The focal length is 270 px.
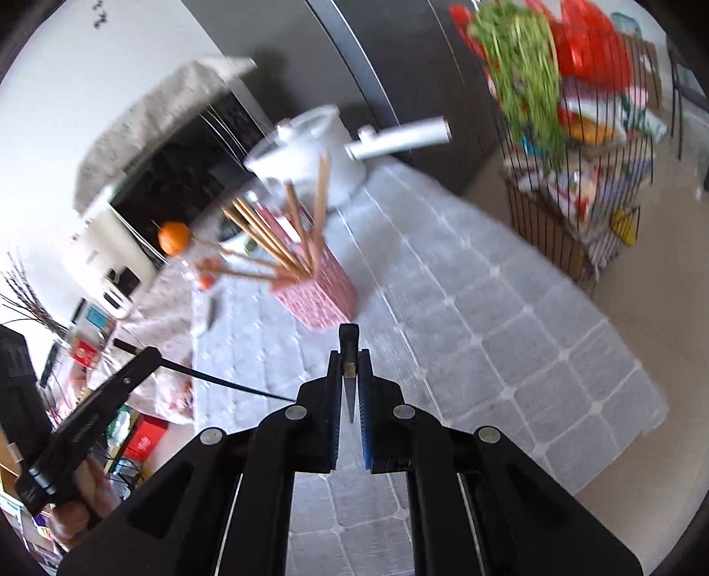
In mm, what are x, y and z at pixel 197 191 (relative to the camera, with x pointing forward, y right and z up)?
(619, -410, 274)

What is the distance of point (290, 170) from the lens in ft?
1.559

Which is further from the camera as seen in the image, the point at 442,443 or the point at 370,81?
the point at 370,81

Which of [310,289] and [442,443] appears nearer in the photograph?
[442,443]

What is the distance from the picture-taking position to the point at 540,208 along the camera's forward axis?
44.9 centimetres

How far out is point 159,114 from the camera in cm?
44.0

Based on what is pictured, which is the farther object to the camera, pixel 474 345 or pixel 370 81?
pixel 370 81

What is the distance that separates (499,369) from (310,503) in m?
0.257

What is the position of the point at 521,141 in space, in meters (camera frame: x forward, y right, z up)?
(0.286, 0.243, 0.215)

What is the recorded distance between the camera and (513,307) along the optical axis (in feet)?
0.900

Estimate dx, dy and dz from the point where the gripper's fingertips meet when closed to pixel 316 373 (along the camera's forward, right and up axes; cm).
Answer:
(22.6, -4.6, -7.2)

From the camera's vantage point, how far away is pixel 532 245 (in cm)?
59.6

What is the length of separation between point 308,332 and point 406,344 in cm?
15.7

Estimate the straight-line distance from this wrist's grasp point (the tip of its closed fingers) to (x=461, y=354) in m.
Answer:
0.194

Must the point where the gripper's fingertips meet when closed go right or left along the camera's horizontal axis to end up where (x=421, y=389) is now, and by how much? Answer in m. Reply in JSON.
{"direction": "right", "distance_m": 0.077}

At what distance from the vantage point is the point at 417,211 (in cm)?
44.9

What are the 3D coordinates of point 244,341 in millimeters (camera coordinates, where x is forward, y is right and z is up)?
(459, -189, -87)

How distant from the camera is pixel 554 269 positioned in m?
0.270

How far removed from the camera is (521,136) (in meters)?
0.280

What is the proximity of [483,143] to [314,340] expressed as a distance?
97.4cm

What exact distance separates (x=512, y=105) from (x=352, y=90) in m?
0.449

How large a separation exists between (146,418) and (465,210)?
127.4cm

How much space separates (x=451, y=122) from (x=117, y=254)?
1.072 m

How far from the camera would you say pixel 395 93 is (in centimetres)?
52.3

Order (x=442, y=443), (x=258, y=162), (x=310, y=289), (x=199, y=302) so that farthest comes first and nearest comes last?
(x=199, y=302)
(x=258, y=162)
(x=310, y=289)
(x=442, y=443)

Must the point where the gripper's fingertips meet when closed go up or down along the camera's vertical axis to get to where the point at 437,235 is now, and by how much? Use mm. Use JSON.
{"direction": "up", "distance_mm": 124}

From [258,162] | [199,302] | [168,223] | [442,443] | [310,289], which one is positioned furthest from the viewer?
[199,302]
